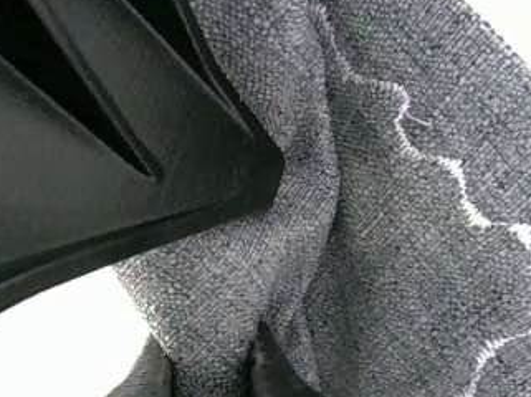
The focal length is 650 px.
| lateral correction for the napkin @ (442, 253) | 4.2 centimetres to the right. |
